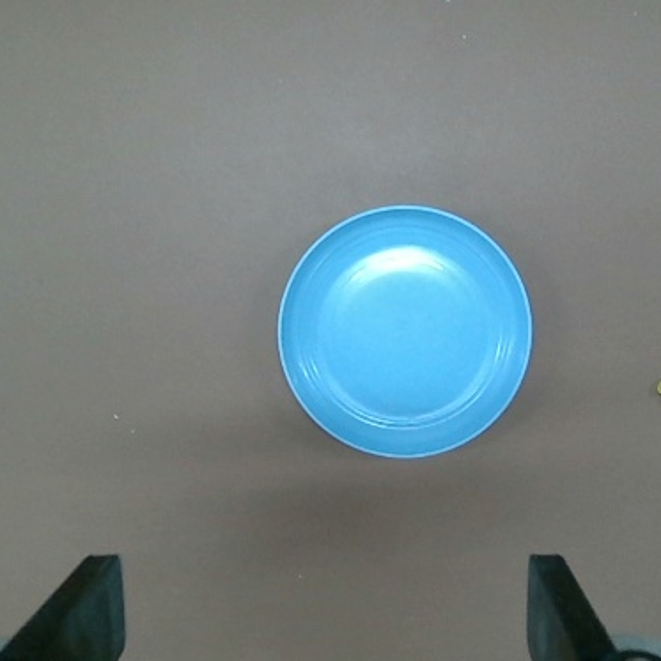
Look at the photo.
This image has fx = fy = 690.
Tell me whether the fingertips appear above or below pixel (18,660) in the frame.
Above.
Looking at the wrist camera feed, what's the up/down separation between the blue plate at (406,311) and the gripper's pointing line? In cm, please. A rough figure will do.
Up 3 centimeters.
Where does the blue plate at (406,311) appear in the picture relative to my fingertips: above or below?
Above.
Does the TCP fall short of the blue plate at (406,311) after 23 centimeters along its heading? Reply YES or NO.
YES.
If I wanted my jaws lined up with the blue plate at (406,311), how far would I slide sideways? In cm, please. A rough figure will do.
Right 4 centimeters.
